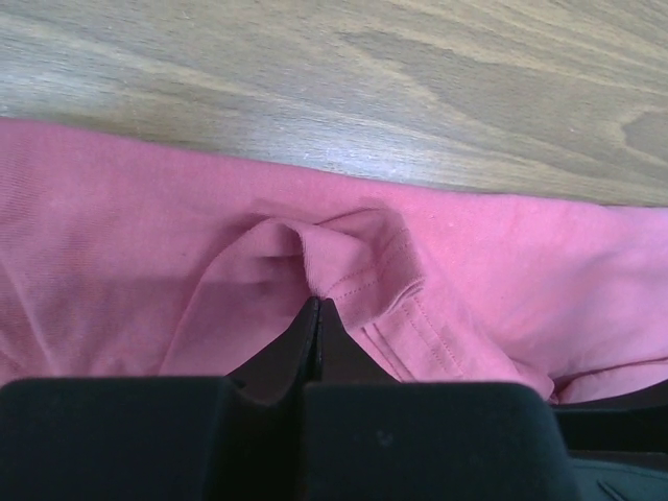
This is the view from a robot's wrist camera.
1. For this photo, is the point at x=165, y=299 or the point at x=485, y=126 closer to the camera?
The point at x=165, y=299 is closer.
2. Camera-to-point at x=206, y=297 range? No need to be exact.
I'd say 6 in.
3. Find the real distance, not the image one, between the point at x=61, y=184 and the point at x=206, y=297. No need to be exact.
Roughly 2 in.
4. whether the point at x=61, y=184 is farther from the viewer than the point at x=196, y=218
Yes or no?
No
